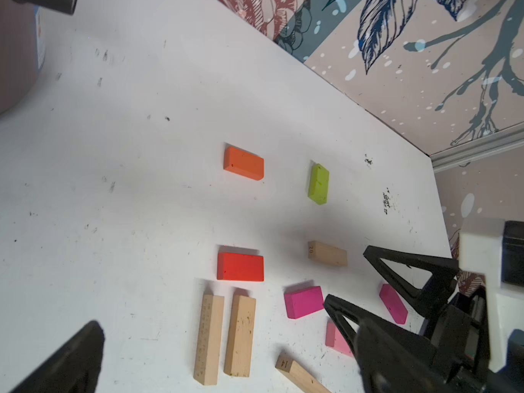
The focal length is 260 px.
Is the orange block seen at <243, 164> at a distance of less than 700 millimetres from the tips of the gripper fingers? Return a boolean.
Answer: True
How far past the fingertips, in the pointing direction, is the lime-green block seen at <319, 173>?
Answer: Something like 34.1 centimetres.
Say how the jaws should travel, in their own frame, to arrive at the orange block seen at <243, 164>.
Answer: Measured from the fingertips in the gripper's own frame, the orange block seen at <243, 164> lies 2.2 centimetres to the right, 4.9 centimetres down and 26.9 centimetres forward.
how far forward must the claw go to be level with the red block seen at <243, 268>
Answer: That'd be 17.5 centimetres.
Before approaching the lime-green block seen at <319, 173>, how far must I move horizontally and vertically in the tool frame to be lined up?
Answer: It's 15.8 centimetres to the right and 9.5 centimetres down in the gripper's frame.
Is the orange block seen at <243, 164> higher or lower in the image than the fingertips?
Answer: The orange block seen at <243, 164> is higher in the image.
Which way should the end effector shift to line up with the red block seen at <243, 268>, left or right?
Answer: My answer: right.
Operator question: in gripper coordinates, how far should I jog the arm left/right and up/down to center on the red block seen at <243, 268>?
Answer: Aligning the claw with the red block seen at <243, 268> in the end effector's frame takes 1.9 centimetres to the right and 13.7 centimetres down.
